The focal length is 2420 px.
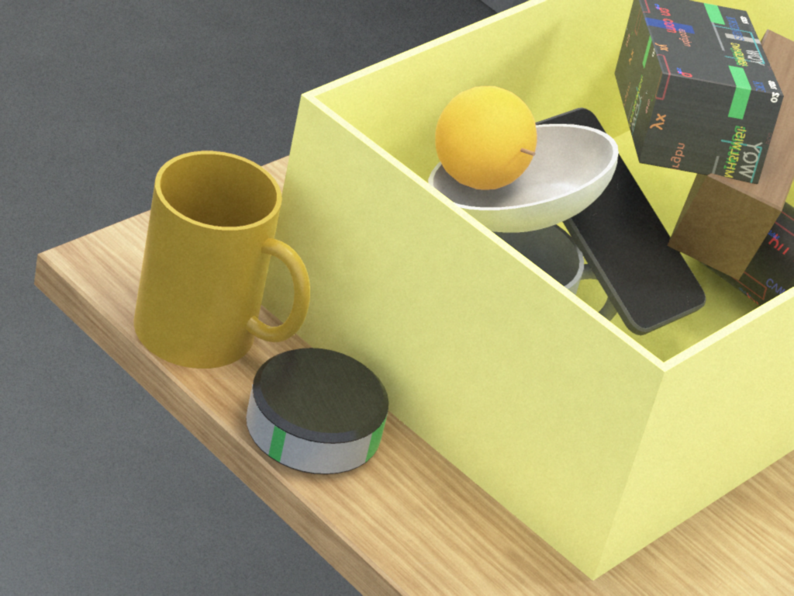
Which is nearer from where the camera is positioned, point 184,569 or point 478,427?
point 478,427

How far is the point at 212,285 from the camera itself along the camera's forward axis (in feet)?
4.89

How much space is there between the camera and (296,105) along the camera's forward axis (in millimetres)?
3026

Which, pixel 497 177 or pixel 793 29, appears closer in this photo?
pixel 497 177

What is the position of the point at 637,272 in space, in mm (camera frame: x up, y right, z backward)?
(17, 156, -1564)

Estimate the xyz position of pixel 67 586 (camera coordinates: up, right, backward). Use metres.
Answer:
(-0.279, -0.319, -2.344)

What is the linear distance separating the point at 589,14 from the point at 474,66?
117mm

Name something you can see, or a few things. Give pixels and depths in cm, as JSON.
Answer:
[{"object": "can", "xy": [317, 410], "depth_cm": 147.1}, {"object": "bowl", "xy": [545, 183], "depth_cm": 154.3}]

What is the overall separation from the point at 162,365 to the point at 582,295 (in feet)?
1.01

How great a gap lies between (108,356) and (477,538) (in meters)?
1.20

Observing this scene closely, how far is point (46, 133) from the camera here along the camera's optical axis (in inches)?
113.70

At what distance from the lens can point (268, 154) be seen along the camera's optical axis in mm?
2937

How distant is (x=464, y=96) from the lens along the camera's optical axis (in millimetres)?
1505

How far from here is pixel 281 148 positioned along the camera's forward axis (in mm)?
2952

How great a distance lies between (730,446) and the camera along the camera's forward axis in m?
1.49

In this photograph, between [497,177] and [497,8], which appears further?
[497,8]

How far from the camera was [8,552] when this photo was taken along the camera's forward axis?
236.2 centimetres

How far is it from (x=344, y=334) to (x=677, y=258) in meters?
0.23
